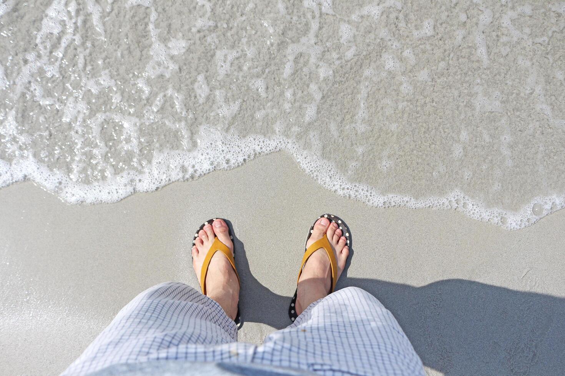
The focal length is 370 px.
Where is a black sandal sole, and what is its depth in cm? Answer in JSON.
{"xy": [309, 233], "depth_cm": 79.0}
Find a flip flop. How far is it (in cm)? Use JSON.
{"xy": [316, 247], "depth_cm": 76.9}
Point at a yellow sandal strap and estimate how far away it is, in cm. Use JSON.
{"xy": [209, 258], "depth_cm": 75.6}
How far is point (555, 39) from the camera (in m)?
0.822
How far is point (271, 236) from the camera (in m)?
0.783
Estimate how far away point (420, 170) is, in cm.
80.0
